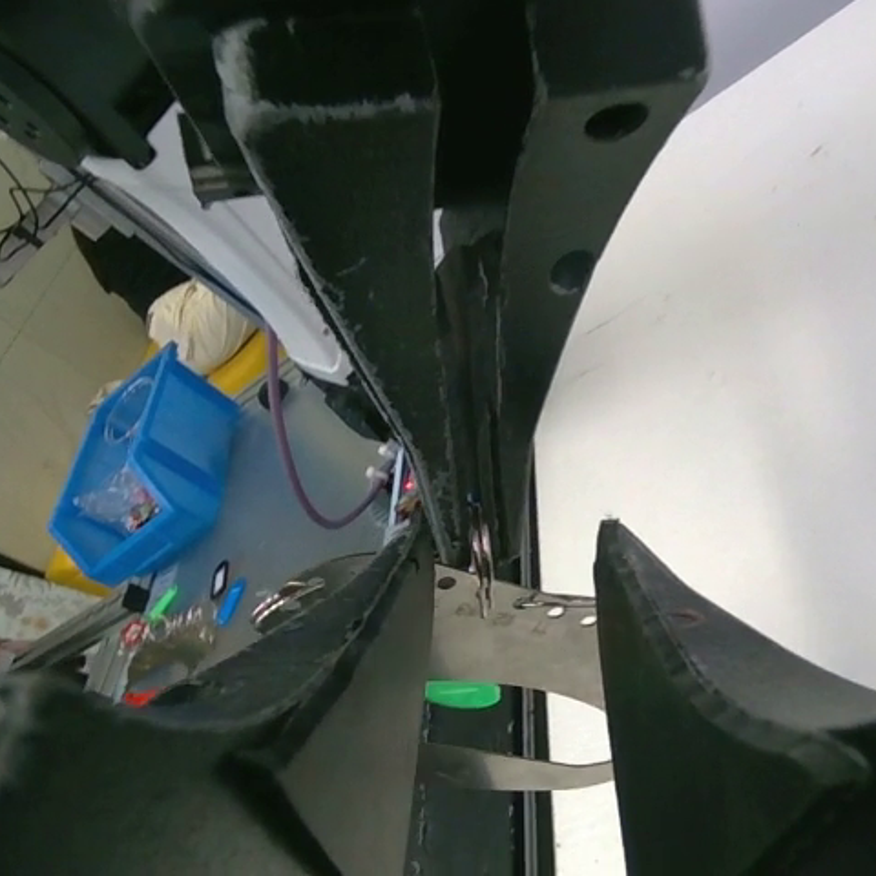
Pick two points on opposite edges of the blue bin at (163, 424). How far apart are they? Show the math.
True span ≈ 24.3 cm
Edges: (71, 556), (222, 395)
Apparent span = √((222 - 71)² + (556 - 395)²) = 221 px
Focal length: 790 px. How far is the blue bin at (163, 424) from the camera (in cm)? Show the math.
Distance = focal length · true span / apparent span = 790 · 24.3 / 221 = 86.9 cm
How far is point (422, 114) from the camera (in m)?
0.083
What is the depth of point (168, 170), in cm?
39.5
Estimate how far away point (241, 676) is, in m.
0.077
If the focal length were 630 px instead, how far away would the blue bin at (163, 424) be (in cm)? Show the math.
Distance = focal length · true span / apparent span = 630 · 24.3 / 221 = 69.3 cm
